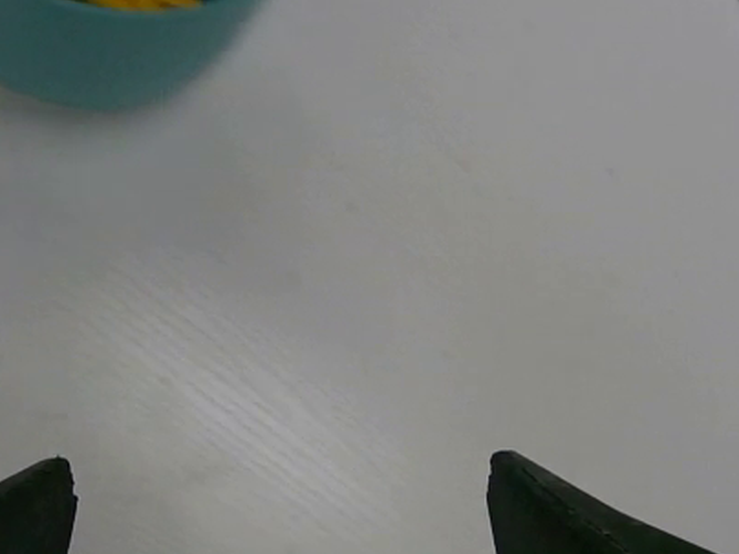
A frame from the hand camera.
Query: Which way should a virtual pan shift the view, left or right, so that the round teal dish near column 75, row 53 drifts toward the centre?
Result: left
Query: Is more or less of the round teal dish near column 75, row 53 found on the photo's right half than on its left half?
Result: less
